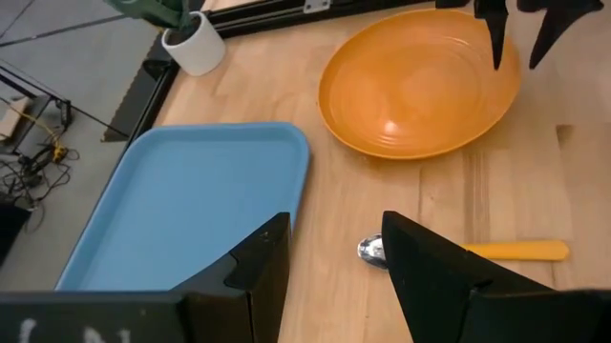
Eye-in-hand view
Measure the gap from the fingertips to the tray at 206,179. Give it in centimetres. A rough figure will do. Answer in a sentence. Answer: Measured from the fingertips, the tray at 206,179 is 41 centimetres away.
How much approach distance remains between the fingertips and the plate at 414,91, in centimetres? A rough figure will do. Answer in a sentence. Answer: The forward distance from the fingertips along the approach axis to the plate at 414,91 is 34 centimetres.
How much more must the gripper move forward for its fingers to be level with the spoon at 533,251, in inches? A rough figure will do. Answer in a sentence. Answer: Measured along the approach axis, the fingertips are short of the spoon at 533,251 by 6 inches.
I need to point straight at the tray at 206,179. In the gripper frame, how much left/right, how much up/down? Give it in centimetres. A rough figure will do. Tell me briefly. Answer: Move the gripper 17 centimetres left and 12 centimetres down.
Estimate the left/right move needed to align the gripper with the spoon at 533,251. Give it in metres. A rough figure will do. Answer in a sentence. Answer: Measured sideways from the fingers, the position of the spoon at 533,251 is 0.20 metres right.
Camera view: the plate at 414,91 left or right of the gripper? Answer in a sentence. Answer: To reach the plate at 414,91, the hand has to go right.
